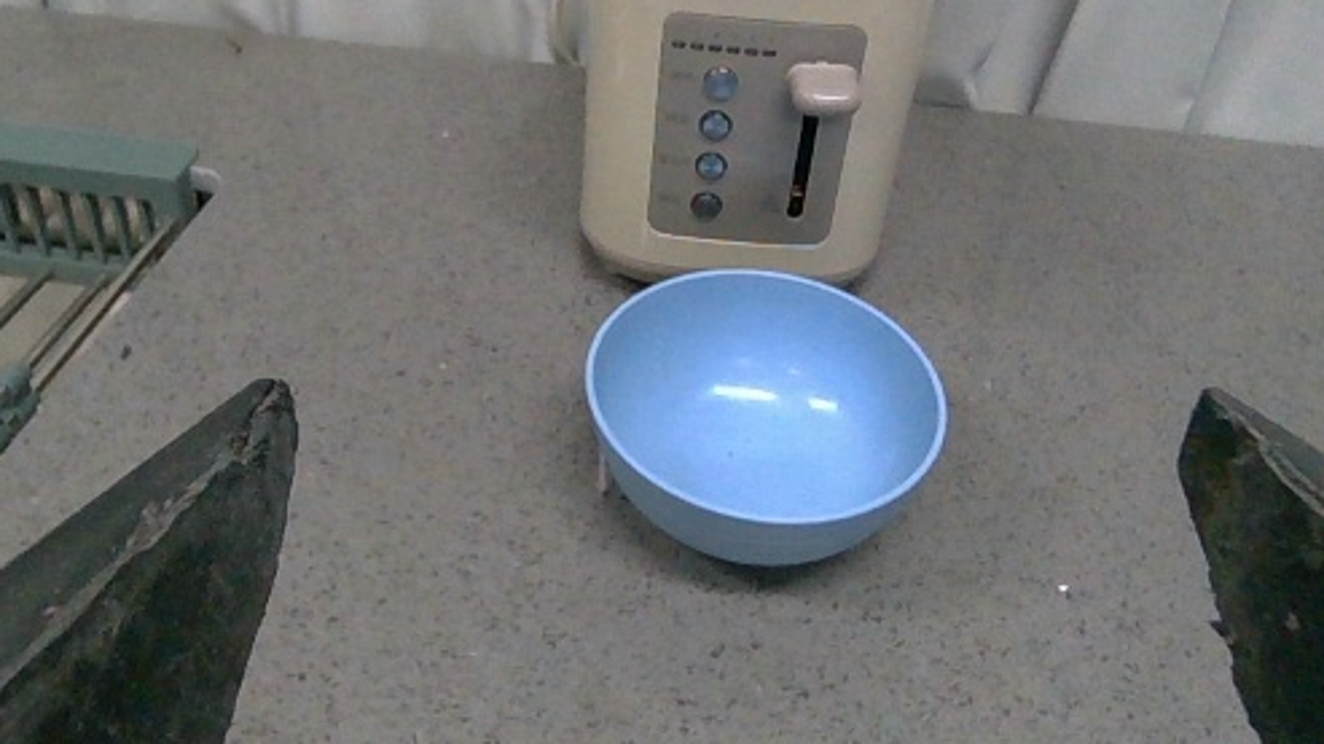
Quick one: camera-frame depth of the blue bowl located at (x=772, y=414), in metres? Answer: I'd say 0.461 metres.
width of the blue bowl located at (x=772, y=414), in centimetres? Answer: It measures about 13.0 centimetres.
